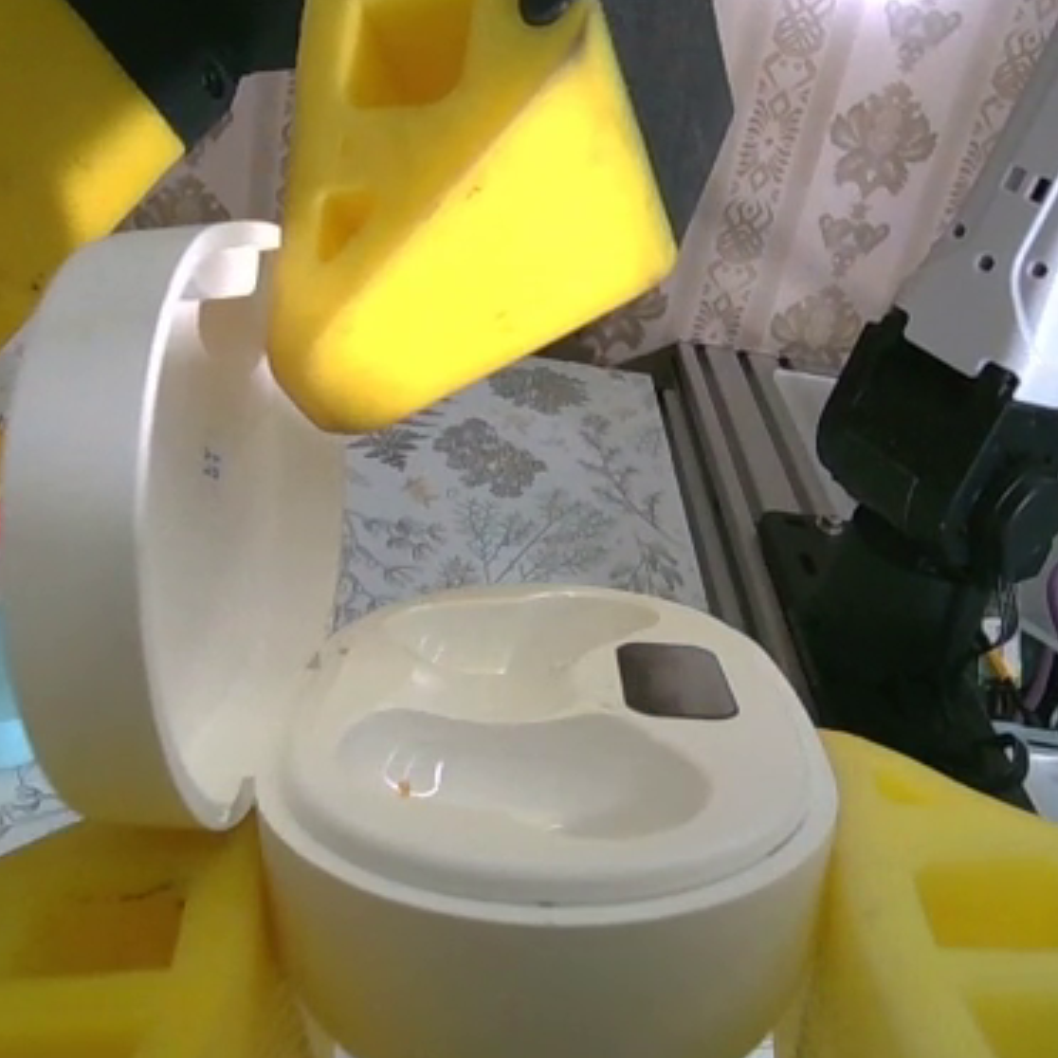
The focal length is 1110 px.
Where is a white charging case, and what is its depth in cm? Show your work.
Position in the image: (544, 800)
Opposite edges: (18, 386), (764, 1032)
Size in pixels = √((764 - 18)² + (1032 - 386)²) = 987 px
Physical size ≈ 5.9 cm
Depth = focal length × physical size / size in pixels = 1110 × 5.9 / 987 = 6.6 cm
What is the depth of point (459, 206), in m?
0.09
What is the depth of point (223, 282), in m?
0.08
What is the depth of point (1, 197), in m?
0.13
